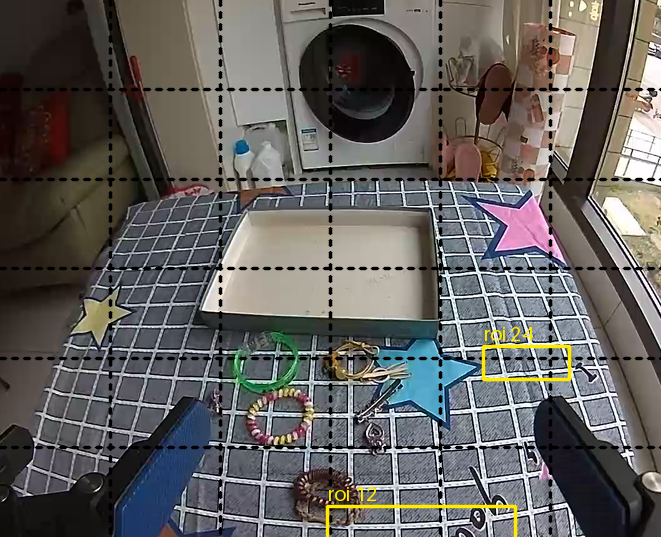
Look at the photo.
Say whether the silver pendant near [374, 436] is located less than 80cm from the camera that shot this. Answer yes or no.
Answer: Yes.
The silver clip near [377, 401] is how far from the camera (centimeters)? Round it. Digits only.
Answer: 38
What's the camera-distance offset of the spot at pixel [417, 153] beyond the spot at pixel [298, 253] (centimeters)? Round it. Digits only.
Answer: 110
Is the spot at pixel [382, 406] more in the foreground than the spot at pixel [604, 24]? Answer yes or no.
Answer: Yes.
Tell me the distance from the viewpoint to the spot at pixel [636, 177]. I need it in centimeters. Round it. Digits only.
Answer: 93
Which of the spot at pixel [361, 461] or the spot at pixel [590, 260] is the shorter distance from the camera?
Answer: spot at pixel [361, 461]
